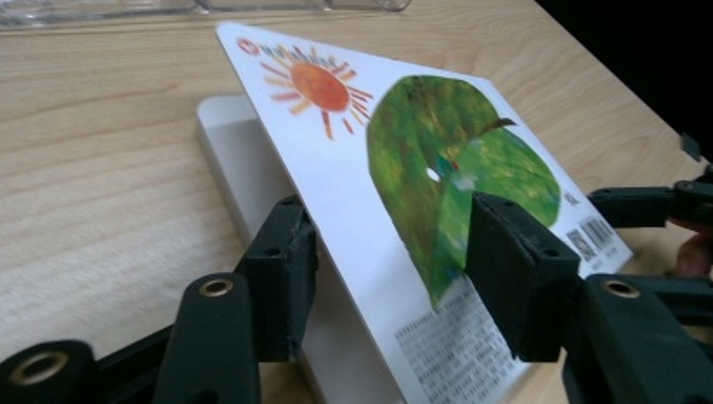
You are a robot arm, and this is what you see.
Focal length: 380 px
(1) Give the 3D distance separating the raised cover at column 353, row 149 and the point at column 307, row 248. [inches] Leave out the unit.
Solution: 1.5
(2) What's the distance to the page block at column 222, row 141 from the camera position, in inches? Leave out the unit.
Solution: 5.5
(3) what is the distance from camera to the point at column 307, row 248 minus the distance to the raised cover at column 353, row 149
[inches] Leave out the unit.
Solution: -1.1
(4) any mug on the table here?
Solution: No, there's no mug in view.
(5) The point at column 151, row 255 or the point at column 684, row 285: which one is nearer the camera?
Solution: point at column 151, row 255
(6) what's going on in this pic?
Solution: Black gripper jaws are around the lifted white cover of a book with a sun and green leaf printed on it, on a wooden table.
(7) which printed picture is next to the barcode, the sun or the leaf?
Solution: the green leaf
